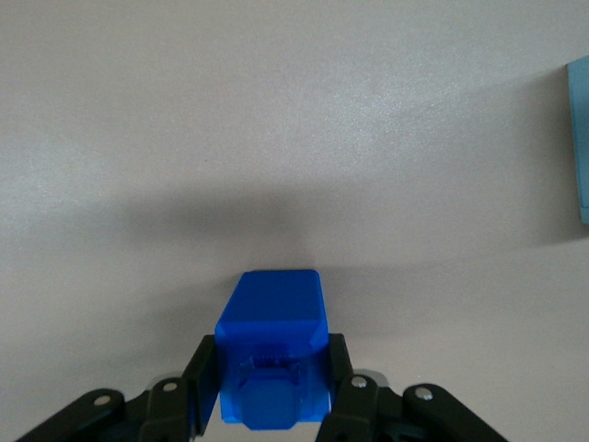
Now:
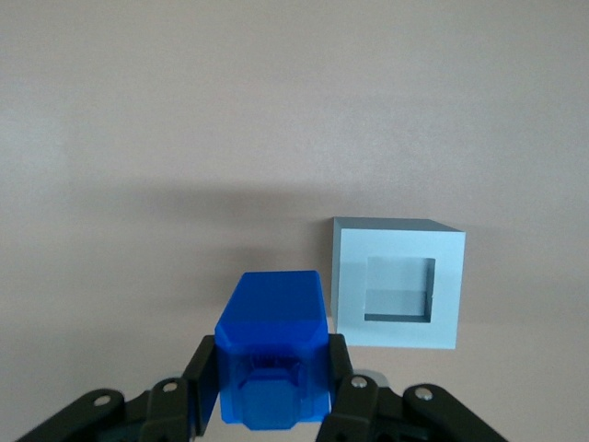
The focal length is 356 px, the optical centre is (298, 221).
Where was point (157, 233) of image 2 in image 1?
[270, 169]
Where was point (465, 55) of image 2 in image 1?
out of view
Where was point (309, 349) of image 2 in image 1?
moved
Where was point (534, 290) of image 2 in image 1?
out of view
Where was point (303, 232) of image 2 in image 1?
[515, 108]
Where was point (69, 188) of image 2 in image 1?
[106, 129]
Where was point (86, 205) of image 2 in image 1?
[141, 152]
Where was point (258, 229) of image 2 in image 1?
[438, 121]
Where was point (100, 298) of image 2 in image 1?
[199, 301]
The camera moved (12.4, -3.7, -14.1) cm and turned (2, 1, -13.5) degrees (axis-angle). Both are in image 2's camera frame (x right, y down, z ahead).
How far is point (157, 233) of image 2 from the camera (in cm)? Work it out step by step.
Same point in image 1: (270, 169)
Lens distortion: small
With the camera's turn undone = (270, 169) rotated by (-2, -1, 13.5) degrees = (275, 176)
Parallax in x = 275 - 157 = 118 px
Pixels from centre = 275 - 298 = -23 px
Depth = (focal length * move right - pixels from centre * move ahead) / parallax = (356 * 12.4 - (-23) * (-14.1)) / 118 = (4414.4 - 324.3) / 118 = 4090.1 / 118 = 34.7 cm
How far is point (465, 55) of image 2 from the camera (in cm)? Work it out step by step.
Same point in image 1: out of view, so can't triangulate
Estimated depth ≈ 31.8 cm
